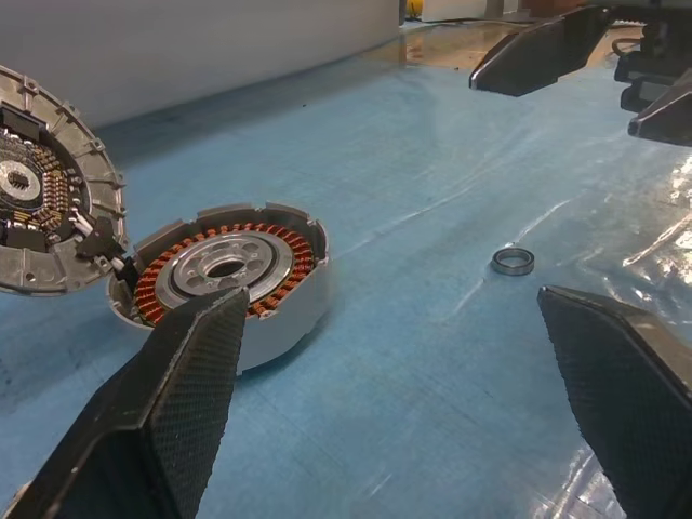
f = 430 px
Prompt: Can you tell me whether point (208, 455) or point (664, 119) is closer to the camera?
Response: I'd say point (208, 455).

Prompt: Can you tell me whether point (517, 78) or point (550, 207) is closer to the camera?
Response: I'd say point (517, 78).

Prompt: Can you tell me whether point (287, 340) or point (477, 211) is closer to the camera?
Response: I'd say point (287, 340).

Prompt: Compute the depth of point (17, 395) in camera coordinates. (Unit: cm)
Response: 18.7 cm from the camera.

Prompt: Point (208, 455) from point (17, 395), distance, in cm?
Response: Estimated: 16.4 cm.

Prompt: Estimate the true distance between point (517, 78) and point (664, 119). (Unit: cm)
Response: Roughly 7.6 cm in a straight line.

